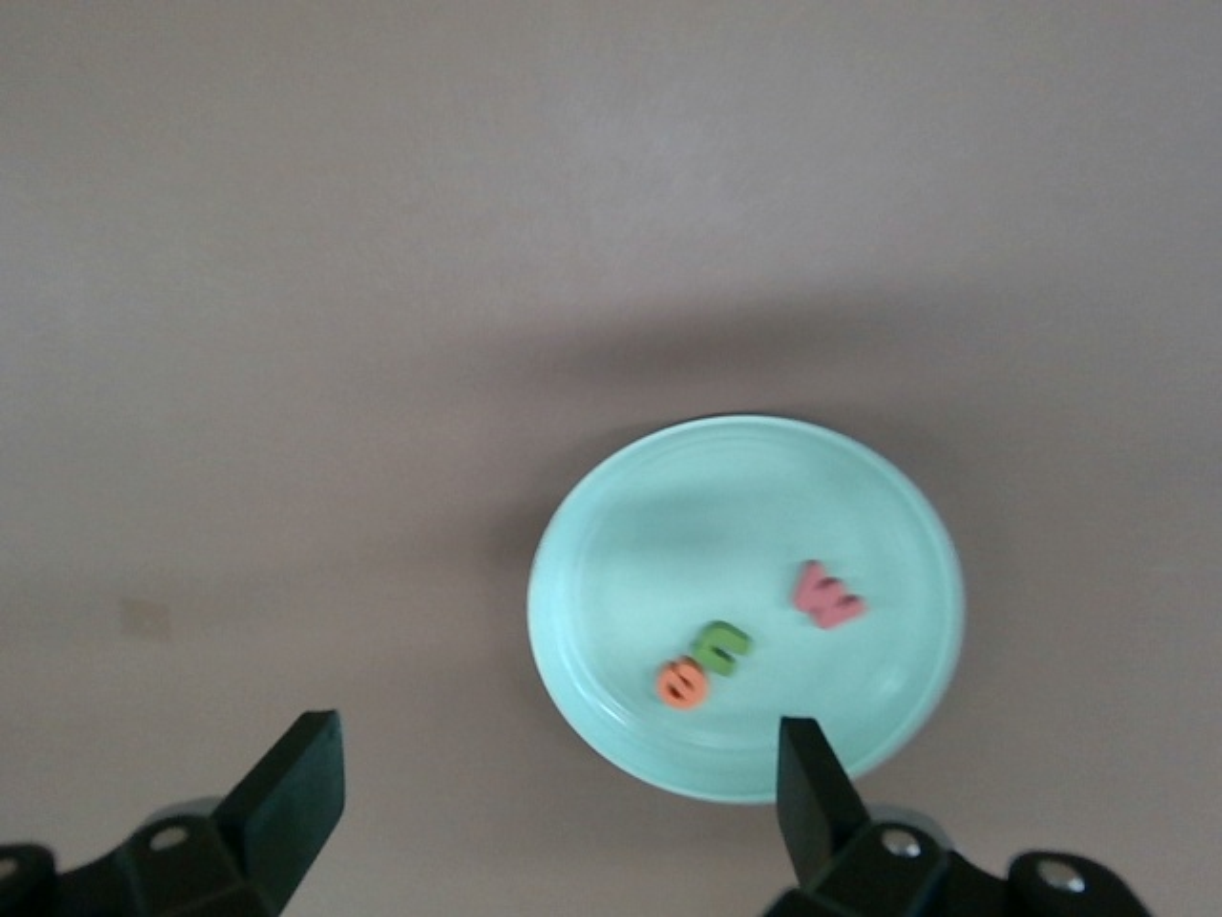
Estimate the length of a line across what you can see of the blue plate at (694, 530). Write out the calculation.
Physical size ≈ 20.0 cm
Edges: (539, 666), (951, 546)
Size in the image = √((951 − 539)² + (666 − 546)²) = 429 px
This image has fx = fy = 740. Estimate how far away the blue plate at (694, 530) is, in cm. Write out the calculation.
Depth = focal length × physical size / size in the image = 740 × 20.0 / 429 = 34.5 cm
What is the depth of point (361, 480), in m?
0.376
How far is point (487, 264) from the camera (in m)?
0.340
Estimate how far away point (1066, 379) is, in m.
0.327
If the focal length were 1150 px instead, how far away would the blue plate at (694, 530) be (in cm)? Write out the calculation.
Depth = focal length × physical size / size in the image = 1150 × 20.0 / 429 = 53.6 cm
